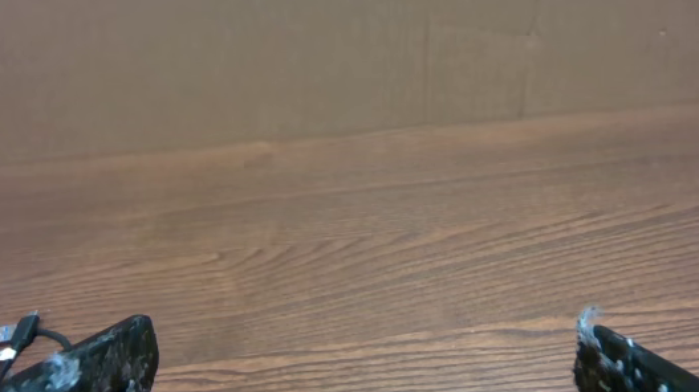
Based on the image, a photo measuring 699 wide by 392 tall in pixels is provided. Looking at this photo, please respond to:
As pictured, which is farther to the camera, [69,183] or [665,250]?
[69,183]

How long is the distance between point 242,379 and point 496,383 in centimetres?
16.3

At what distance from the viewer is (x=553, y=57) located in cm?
59.1

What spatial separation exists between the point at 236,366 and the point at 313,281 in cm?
9.1

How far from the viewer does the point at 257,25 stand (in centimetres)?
55.0

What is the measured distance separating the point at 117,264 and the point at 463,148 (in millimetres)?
408

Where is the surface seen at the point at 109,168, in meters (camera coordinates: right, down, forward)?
(-0.317, -0.036, 0.584)

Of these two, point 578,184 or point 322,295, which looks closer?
point 322,295

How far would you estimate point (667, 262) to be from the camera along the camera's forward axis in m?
0.340

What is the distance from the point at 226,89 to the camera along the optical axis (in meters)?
0.586

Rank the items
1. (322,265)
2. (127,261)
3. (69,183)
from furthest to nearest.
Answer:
1. (69,183)
2. (127,261)
3. (322,265)

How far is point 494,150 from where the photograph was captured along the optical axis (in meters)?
0.542

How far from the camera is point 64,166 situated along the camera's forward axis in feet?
1.981

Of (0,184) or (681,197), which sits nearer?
(681,197)

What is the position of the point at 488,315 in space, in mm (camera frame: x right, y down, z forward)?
(102, 88, 311)

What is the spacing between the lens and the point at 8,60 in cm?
55.4

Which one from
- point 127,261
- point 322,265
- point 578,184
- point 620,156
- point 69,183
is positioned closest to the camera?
point 322,265

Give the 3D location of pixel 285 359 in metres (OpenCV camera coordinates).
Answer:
(-0.043, 0.111, 0.296)

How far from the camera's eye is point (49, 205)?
1.663 feet

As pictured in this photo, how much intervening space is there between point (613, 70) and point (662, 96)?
10.1cm

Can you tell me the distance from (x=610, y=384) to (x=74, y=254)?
460 mm

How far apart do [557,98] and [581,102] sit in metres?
0.041

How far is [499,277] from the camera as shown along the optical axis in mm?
344
